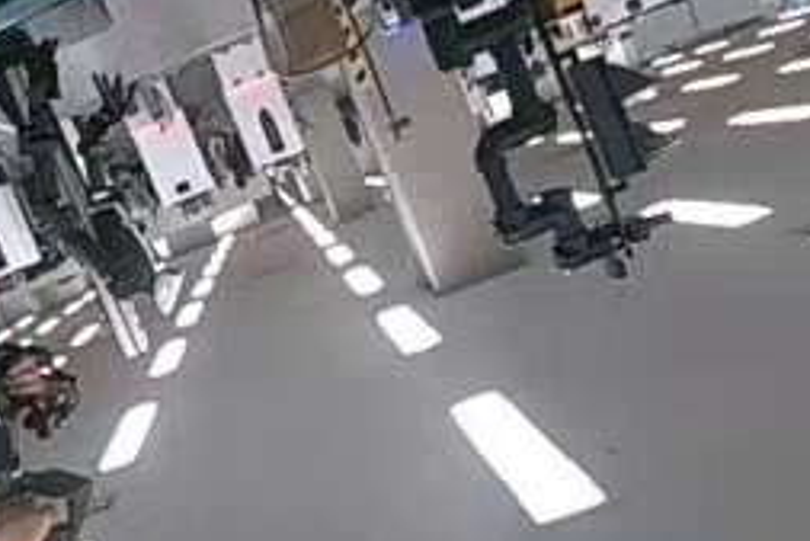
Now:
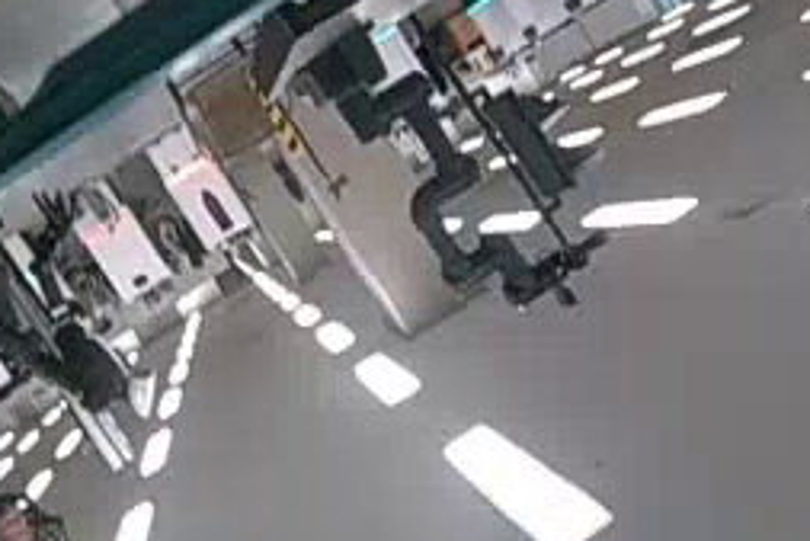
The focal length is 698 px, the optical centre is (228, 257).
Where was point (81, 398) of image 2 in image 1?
[108, 282]
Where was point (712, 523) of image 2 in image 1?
[706, 524]
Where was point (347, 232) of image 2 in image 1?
[399, 174]
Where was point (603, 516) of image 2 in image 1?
[596, 496]
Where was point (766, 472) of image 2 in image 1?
[775, 487]
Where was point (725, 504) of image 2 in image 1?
[723, 509]
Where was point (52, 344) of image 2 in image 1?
[88, 223]
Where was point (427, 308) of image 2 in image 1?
[462, 269]
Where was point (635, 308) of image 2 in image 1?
[677, 306]
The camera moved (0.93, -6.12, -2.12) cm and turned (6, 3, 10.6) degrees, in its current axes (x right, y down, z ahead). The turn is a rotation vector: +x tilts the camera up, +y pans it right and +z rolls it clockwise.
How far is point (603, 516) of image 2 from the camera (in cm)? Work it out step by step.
In image 1: (596, 496)
Lens distortion: small
Corrected for the turn = (596, 496) rotated by (-6, -3, -10.6) degrees = (607, 502)
Shift in y = 502 - 516 = -14 px
Pixels from centre = 502 - 257 = 245 px
Depth = (focal length * move down - pixels from centre * move ahead) / shift = (698 * (-6.12) - 245 * (-2.12)) / (-14) = (-4271.76 - (-519.4)) / (-14) = -3752.36 / (-14) = 268.0 cm
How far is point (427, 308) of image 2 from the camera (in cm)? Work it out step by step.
In image 1: (462, 269)
Lens distortion: small
Corrected for the turn = (462, 269) rotated by (-6, -3, -10.6) degrees = (428, 302)
Shift in y = 302 - 308 = -6 px, too small to triangulate
Depth ~ 561.8 cm
